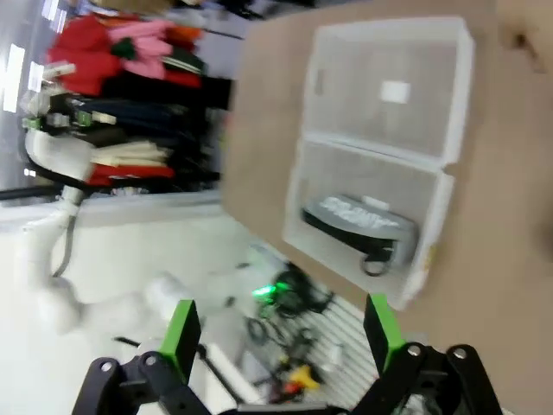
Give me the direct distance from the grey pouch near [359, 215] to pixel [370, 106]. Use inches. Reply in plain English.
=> My estimate is 7.7 in.
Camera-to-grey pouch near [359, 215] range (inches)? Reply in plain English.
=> Depth: 20.7 in.
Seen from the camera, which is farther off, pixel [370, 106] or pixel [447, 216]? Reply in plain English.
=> Pixel [370, 106] is deeper.
